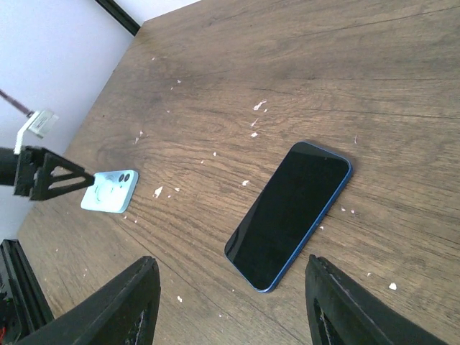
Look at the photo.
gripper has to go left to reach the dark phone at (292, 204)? no
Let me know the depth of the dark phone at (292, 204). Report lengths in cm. about 27.3 centimeters
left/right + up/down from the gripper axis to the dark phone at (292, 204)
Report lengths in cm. right 5.9 centimeters / down 7.2 centimeters
